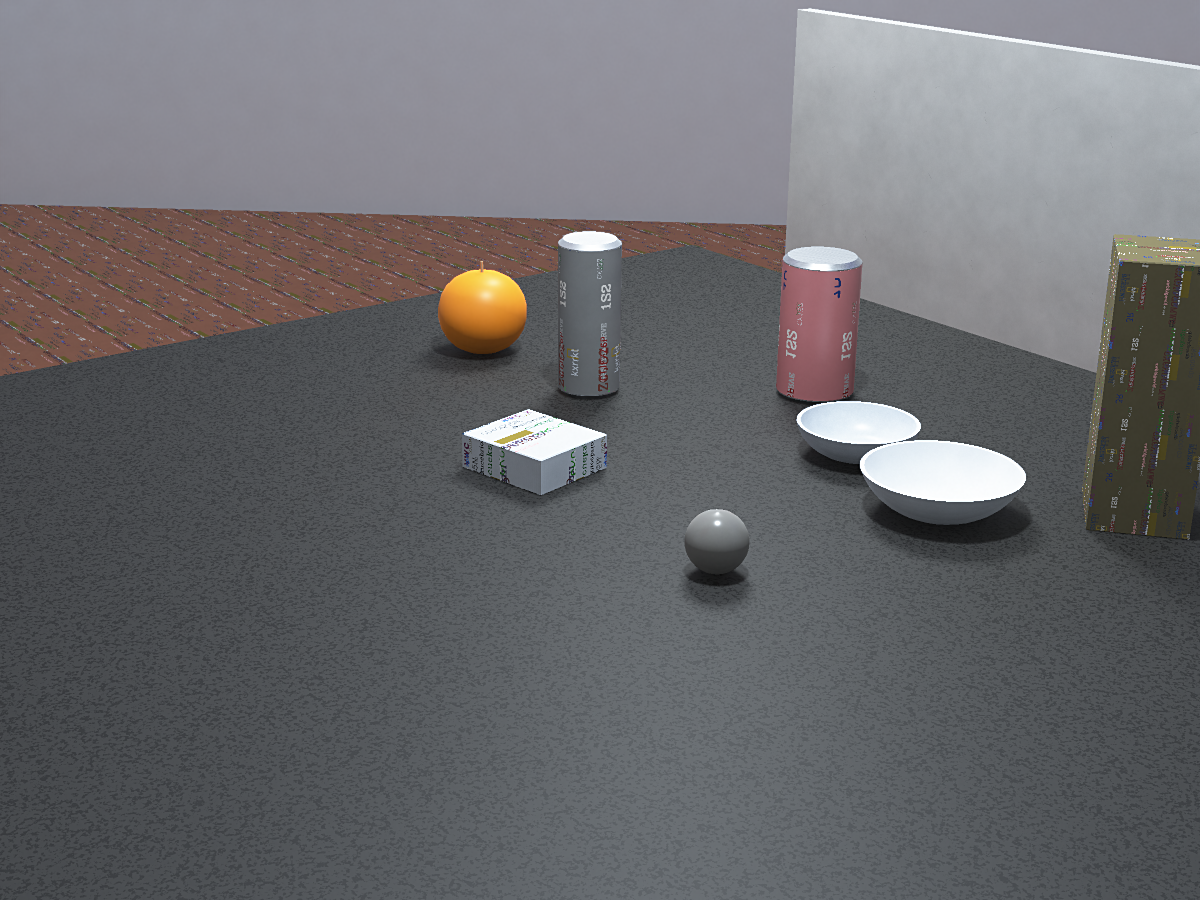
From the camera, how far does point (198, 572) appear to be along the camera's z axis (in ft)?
3.654

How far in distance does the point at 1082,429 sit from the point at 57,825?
879 millimetres

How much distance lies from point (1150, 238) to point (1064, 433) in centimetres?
23.7

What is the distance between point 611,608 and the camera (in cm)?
107.2

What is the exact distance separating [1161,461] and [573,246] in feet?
1.634

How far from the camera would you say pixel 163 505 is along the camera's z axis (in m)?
1.216

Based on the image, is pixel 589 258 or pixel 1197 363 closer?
pixel 1197 363

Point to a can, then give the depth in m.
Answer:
(818, 324), 1.401 m

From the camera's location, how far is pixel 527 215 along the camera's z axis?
16.496 feet

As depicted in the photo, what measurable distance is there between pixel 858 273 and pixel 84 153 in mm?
4114

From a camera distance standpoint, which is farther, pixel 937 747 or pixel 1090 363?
pixel 1090 363

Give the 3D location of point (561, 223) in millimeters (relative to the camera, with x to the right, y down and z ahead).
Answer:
(-113, -664, 4974)

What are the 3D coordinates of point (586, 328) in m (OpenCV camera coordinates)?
(-0.011, -0.101, 1.411)

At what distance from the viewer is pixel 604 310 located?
55.44 inches

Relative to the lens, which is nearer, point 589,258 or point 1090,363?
point 589,258

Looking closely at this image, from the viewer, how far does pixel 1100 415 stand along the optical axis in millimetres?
1162

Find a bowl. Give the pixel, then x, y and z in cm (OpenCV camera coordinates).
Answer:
(854, 428), at (20.3, -1.7, 135.3)

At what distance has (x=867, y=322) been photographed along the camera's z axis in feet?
5.425

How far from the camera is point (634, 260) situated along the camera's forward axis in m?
1.861
